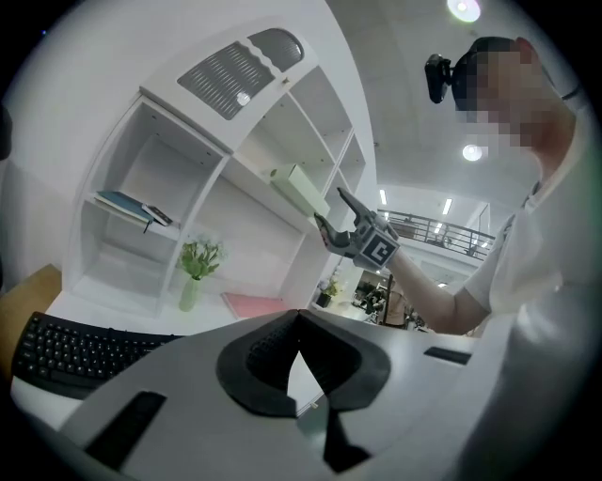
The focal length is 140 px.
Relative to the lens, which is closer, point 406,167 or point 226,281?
point 226,281

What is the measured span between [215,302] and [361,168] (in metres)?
1.148

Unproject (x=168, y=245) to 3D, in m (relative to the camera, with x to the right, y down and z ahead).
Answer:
(-0.471, 0.015, 0.414)

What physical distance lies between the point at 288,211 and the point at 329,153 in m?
0.328

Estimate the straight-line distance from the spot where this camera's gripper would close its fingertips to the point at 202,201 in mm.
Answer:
344

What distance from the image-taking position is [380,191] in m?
4.494

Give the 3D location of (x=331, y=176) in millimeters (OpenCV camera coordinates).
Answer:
(158, -308, 624)

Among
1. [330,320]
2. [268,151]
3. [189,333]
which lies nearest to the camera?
[330,320]

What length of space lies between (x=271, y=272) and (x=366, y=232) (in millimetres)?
696

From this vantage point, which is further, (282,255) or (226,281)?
(282,255)

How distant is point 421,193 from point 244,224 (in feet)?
17.718

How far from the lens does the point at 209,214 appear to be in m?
0.517

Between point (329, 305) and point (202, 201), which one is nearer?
point (202, 201)

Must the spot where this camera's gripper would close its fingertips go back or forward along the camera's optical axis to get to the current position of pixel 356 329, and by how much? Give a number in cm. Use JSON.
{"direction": "back", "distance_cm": 3.7}

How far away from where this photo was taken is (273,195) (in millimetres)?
494

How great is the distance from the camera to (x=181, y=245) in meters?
0.294

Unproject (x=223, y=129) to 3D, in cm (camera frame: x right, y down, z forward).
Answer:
(-18.0, -27.2, 26.6)

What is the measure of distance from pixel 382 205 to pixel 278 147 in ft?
16.472

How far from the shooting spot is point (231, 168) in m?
0.399

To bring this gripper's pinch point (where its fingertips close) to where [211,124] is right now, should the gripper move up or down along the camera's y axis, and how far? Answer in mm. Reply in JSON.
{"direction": "up", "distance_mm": 327}

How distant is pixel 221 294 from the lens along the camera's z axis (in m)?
0.616

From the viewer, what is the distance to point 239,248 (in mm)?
655

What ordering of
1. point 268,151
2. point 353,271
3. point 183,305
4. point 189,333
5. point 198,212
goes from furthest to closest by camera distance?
point 353,271 → point 268,151 → point 198,212 → point 183,305 → point 189,333

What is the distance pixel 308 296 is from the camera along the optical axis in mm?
799

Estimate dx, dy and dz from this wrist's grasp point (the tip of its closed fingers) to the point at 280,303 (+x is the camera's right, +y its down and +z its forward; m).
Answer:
(-0.115, 0.338, 0.732)

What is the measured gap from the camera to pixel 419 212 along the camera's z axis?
371.7 cm

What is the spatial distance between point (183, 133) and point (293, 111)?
387 millimetres
